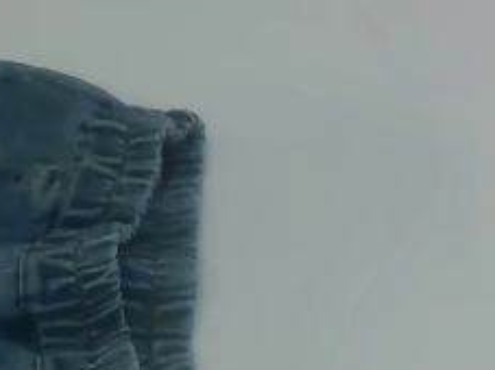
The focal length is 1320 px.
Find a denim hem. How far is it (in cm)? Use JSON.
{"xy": [114, 270], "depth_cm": 56.2}
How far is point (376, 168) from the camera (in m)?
0.59
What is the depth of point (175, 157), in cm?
60.5
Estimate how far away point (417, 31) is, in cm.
64.8
